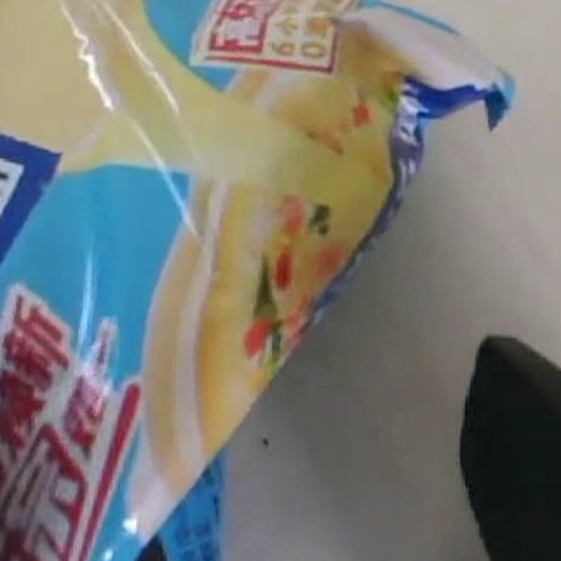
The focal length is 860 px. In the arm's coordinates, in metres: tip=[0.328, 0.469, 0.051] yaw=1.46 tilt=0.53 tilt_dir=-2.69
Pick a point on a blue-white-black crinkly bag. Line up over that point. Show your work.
Blue-white-black crinkly bag: pixel (91, 223)
Where the gripper would land: (204, 394)
Offset right in the image ≈ -0.012 m
Offset up in the image ≈ 0.023 m
Image right, in the arm's axes = (cos(yaw), sin(yaw)) = (cos(1.46), sin(1.46)) = (0.111, 0.994)
Image up, in the arm's axes = (-sin(yaw), cos(yaw)) = (-0.994, 0.111)
Move = offset right × image right + offset up × image up = -0.012 × (0.111, 0.994) + 0.023 × (-0.994, 0.111) = (-0.024, -0.009) m
New position = tip + move = (0.328, 0.469) + (-0.024, -0.009) = (0.304, 0.460) m
Distance to move = √((-0.024)² + (-0.009)²) = 0.026 m
Lined up to begin with (within 0.02 m)? 0.026 ≥ 0.02, so no
